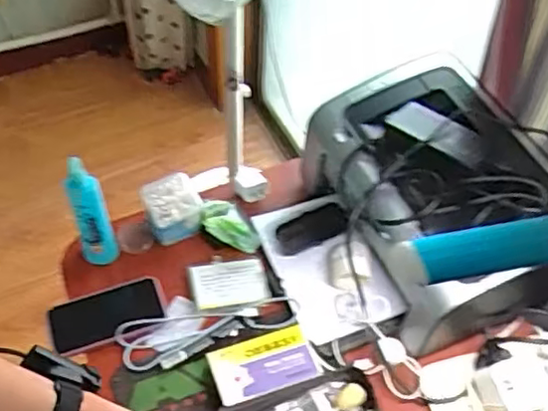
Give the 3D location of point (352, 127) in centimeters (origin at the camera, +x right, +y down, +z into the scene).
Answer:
(10.3, -10.3, 85.9)

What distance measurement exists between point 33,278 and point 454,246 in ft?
4.650

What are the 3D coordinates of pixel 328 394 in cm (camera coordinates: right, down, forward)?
(6.7, 23.6, 79.0)

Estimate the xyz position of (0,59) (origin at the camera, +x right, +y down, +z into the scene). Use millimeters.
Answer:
(-912, -487, 2071)

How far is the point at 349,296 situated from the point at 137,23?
4.481 feet

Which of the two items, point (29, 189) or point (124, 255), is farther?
point (29, 189)

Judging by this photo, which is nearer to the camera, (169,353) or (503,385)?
(503,385)

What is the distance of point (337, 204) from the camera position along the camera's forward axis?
92.5 centimetres

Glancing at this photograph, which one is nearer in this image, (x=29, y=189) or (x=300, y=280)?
(x=300, y=280)

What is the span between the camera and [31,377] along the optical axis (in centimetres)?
51.9

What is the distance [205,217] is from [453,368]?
387 millimetres

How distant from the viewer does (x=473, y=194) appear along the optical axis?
78.1 centimetres

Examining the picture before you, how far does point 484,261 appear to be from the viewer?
0.458 m

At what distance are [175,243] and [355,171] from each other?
0.917ft

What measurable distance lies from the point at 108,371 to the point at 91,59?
1514 mm

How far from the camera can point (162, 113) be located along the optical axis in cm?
203.9

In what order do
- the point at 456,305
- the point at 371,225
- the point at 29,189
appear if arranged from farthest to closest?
1. the point at 29,189
2. the point at 371,225
3. the point at 456,305

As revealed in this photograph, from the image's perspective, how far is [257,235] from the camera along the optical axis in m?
0.911

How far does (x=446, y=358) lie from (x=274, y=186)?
1.137ft

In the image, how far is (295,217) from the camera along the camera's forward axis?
93.2 centimetres

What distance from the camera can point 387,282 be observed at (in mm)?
841

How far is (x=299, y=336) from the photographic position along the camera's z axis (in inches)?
32.67

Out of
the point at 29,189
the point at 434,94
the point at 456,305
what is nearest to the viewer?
the point at 456,305
